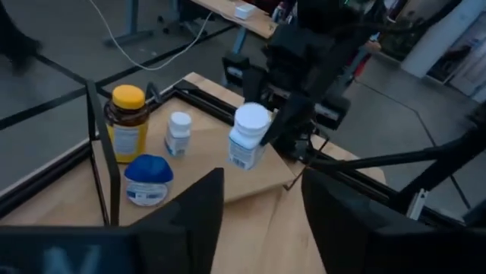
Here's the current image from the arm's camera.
i want the blue-capped bottle at (148,179) where the small white bottle at (180,133) is. how far left/right, up/down and forward/back in camera terms? Use inches. right: 0.7 in, up: 2.7 in, forward: 4.4 in
Considering only the image's vertical axis, to reach the yellow cap at (128,97), which way does the blue-capped bottle at (148,179) need to move? up
In the frame, is the yellow cap at (128,97) right or left of the jaws? left
